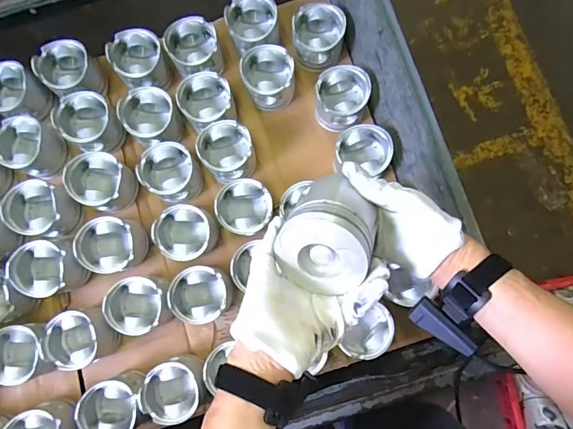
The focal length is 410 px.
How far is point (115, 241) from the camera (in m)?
0.670
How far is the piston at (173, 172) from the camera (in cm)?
72.7
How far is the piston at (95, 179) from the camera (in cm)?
72.5
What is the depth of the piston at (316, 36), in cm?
77.2
